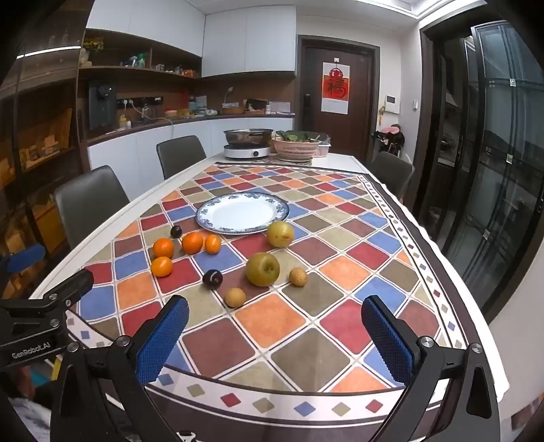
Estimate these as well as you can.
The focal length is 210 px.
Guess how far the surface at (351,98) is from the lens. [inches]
80.3

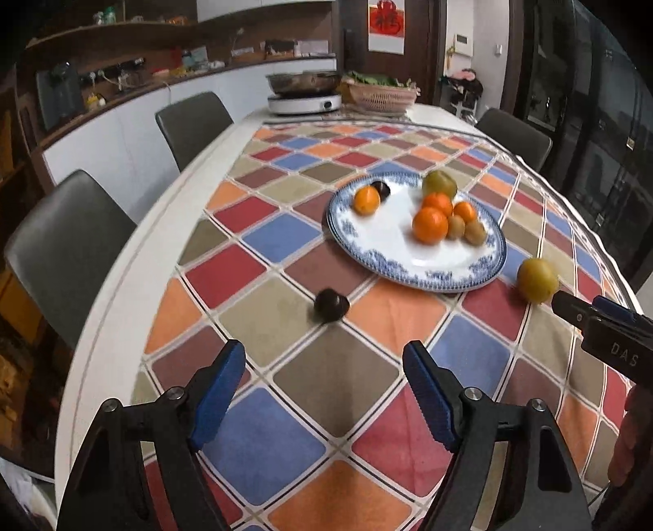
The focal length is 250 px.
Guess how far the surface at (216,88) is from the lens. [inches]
51.3

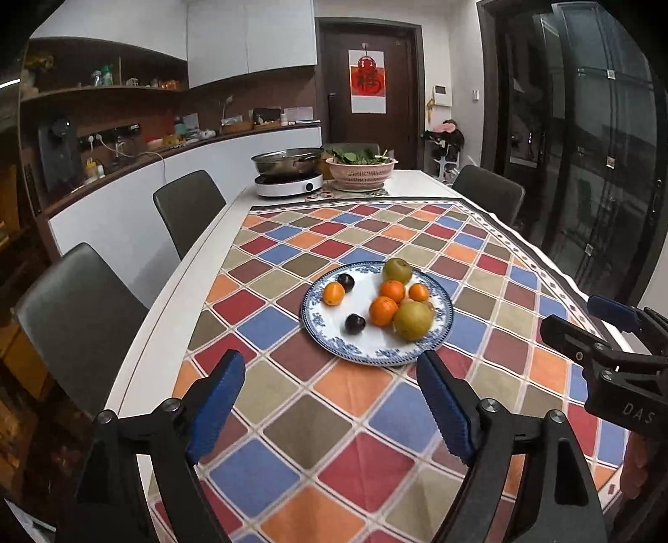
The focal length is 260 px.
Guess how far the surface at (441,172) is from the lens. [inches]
80.2

